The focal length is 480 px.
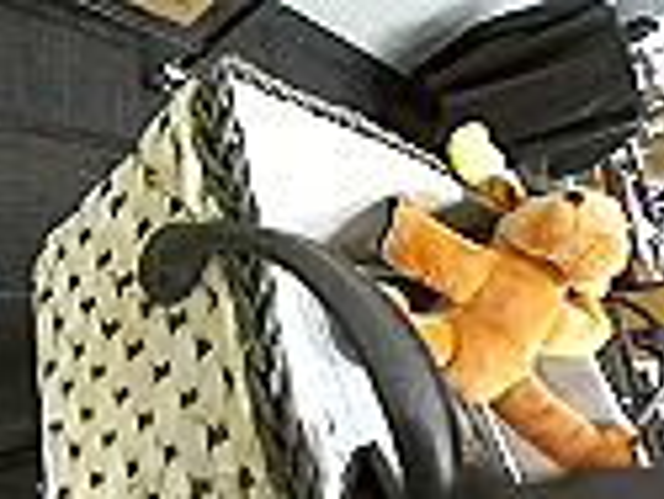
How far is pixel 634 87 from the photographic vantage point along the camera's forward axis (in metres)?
1.33

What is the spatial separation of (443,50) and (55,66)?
1.29m

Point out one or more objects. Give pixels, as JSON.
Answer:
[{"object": "orange plush toy", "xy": [517, 299]}, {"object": "basket", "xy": [151, 358]}]

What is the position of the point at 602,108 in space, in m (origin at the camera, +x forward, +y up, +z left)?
(1.373, 0.392, -0.753)

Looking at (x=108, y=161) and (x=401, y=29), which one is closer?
(x=108, y=161)

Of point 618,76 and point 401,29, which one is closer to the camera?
point 618,76

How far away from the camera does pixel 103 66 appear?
116.2 centimetres

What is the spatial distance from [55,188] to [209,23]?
28.93 inches

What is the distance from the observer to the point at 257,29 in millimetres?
1631

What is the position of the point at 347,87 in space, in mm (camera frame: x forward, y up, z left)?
(2011, 676, -64)

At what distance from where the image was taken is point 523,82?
4.929 ft

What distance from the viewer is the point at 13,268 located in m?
0.88

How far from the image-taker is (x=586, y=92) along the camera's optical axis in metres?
1.39

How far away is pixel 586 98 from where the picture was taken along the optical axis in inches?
54.79

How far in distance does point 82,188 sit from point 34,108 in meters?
0.19

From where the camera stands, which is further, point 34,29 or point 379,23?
point 379,23

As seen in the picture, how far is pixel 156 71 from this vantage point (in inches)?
47.64

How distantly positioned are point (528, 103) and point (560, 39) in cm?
20.8
